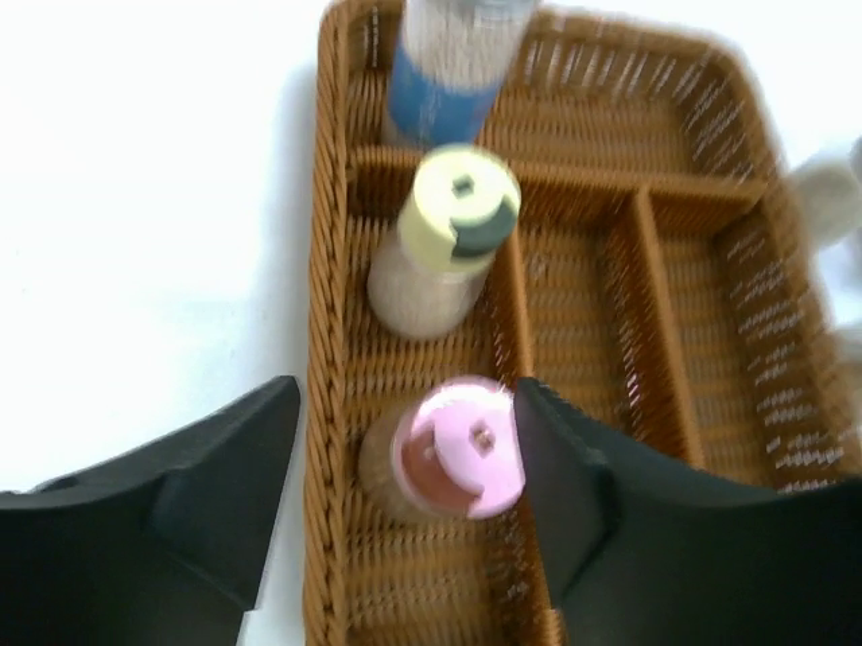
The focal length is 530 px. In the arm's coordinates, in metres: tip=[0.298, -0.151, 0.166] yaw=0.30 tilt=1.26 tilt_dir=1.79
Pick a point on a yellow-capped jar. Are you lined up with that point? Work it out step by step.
Yellow-capped jar: pixel (458, 216)
Where the gripper would land if lowered straight down: (359, 450)
Error right in the picture ≈ 0.029 m
Error up in the picture ≈ 0.083 m
Picture right, in the arm's axes = (cos(yaw), sin(yaw)) = (cos(0.30), sin(0.30)) = (0.955, 0.296)
Picture up, in the arm's axes = (-sin(yaw), cos(yaw)) = (-0.296, 0.955)
Move = error right · picture right + error up · picture up = 0.029 · (0.955, 0.296) + 0.083 · (-0.296, 0.955) = (0.003, 0.088) m
New position = tip + move = (0.298, -0.151) + (0.003, 0.088) = (0.301, -0.063) m
Distance to move = √(0.003² + 0.088²) = 0.088 m
Lined up (within 0.02 m)? 0.088 ≥ 0.02, so no
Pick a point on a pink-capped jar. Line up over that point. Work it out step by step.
Pink-capped jar: pixel (458, 451)
Where the gripper would land if lowered straight down: (359, 450)
Error right in the picture ≈ 0.027 m
Error up in the picture ≈ -0.012 m
Picture right, in the arm's axes = (cos(yaw), sin(yaw)) = (cos(0.30), sin(0.30)) = (0.955, 0.296)
Picture up, in the arm's axes = (-sin(yaw), cos(yaw)) = (-0.296, 0.955)
Move = error right · picture right + error up · picture up = 0.027 · (0.955, 0.296) + (-0.012) · (-0.296, 0.955) = (0.029, -0.003) m
New position = tip + move = (0.298, -0.151) + (0.029, -0.003) = (0.327, -0.154) m
Distance to move = √(0.029² + (-0.003)²) = 0.029 m
Lined up before moving (within 0.02 m)? 0.029 ≥ 0.02, so no
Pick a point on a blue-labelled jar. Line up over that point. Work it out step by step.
Blue-labelled jar: pixel (445, 81)
Where the gripper would land if lowered straight down: (359, 450)
Error right in the picture ≈ 0.027 m
Error up in the picture ≈ 0.166 m
Picture right, in the arm's axes = (cos(yaw), sin(yaw)) = (cos(0.30), sin(0.30)) = (0.955, 0.296)
Picture up, in the arm's axes = (-sin(yaw), cos(yaw)) = (-0.296, 0.955)
Move = error right · picture right + error up · picture up = 0.027 · (0.955, 0.296) + 0.166 · (-0.296, 0.955) = (-0.023, 0.167) m
New position = tip + move = (0.298, -0.151) + (-0.023, 0.167) = (0.275, 0.016) m
Distance to move = √((-0.023)² + 0.167²) = 0.169 m
Lined up before moving (within 0.02 m)? 0.169 ≥ 0.02, so no
